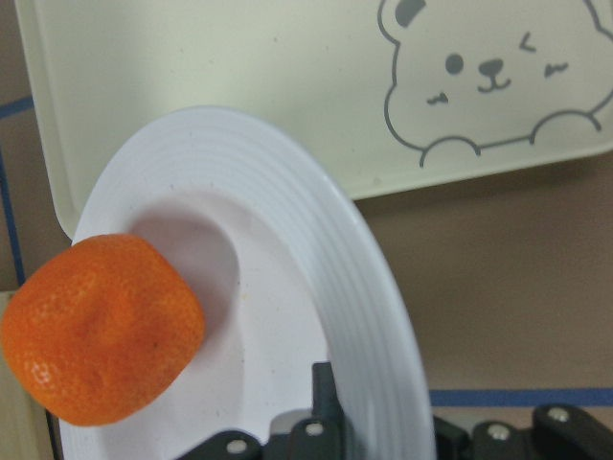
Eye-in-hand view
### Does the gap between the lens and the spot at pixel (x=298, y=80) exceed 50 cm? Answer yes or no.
no

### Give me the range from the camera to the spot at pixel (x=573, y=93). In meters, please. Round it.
~0.22 m

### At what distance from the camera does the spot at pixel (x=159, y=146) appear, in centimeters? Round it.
~18 cm

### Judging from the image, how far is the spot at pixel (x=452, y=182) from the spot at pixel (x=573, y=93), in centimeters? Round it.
~7 cm

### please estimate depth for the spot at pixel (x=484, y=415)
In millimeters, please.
~249 mm

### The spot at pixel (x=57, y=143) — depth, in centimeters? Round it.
~33 cm

